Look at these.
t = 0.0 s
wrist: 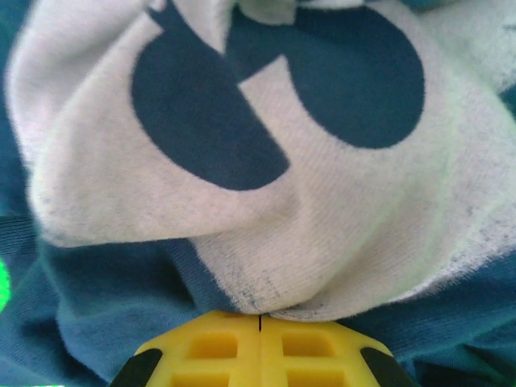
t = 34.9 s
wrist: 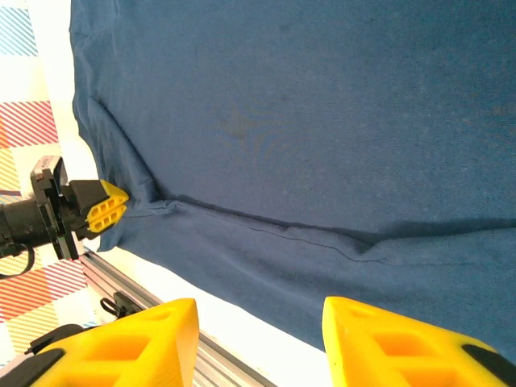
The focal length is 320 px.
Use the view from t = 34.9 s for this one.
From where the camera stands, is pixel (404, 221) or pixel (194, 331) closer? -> Pixel (194, 331) is closer.
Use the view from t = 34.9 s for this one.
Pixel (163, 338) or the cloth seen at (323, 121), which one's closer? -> Pixel (163, 338) is in front.
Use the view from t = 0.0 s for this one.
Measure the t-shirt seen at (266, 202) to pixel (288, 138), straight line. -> Roughly 14 millimetres.
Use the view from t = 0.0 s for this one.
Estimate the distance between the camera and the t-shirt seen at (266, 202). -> Somewhere near 64 millimetres.
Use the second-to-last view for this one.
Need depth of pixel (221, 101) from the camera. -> Pixel (221, 101) sits about 64 millimetres away.
